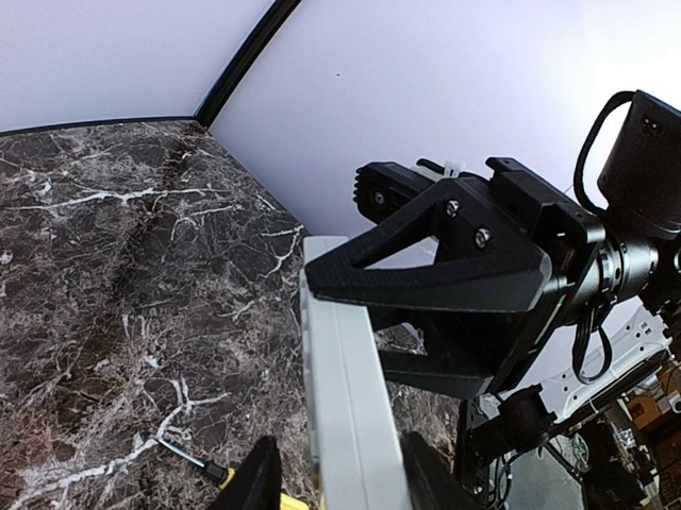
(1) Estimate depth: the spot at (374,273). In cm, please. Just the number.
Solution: 12.1
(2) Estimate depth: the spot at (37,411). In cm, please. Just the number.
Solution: 18.2
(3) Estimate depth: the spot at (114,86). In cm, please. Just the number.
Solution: 43.3
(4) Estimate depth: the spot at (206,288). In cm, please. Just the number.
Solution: 38.5
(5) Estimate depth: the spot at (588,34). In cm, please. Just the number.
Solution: 42.7
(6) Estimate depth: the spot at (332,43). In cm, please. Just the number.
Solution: 58.6
